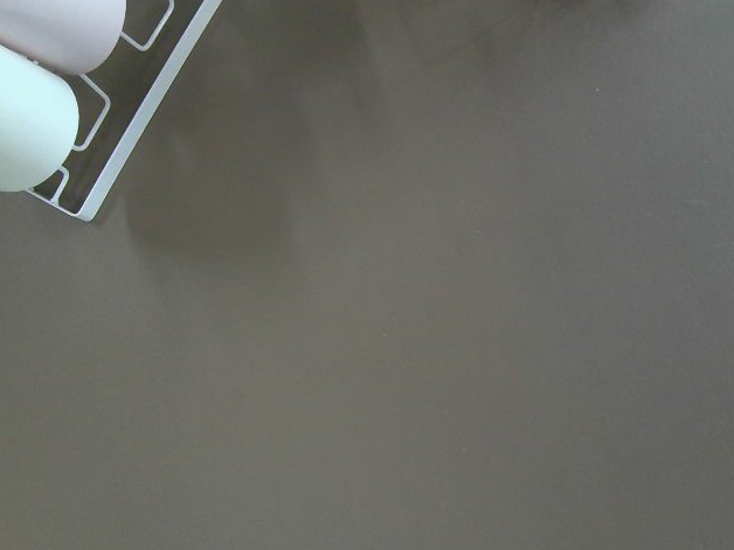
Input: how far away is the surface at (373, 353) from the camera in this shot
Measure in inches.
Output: Approximately 13.2 in.
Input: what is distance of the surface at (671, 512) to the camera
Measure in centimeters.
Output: About 29.1 cm from the camera.
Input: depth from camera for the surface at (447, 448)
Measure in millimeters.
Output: The camera is 317 mm from the surface at (447, 448).
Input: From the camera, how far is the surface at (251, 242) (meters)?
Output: Around 0.363 m.
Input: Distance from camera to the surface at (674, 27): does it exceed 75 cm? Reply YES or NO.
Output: NO
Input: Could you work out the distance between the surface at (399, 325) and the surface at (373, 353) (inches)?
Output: Around 0.9 in, point to point.
